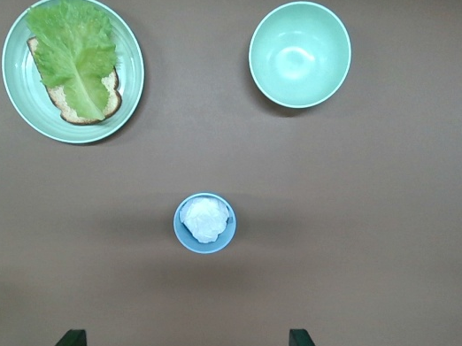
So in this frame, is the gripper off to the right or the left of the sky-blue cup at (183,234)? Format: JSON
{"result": "right"}
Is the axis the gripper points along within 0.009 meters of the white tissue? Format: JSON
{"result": false}
